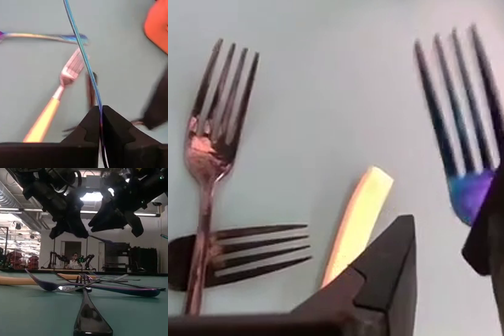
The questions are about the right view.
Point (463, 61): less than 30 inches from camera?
Yes.
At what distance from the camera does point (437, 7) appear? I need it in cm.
About 36.2 centimeters.
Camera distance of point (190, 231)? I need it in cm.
About 19.8 centimeters.
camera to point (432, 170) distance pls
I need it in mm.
About 304 millimeters.
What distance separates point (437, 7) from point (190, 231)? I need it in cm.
About 29.4 centimeters.
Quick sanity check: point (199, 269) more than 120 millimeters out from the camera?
Yes.
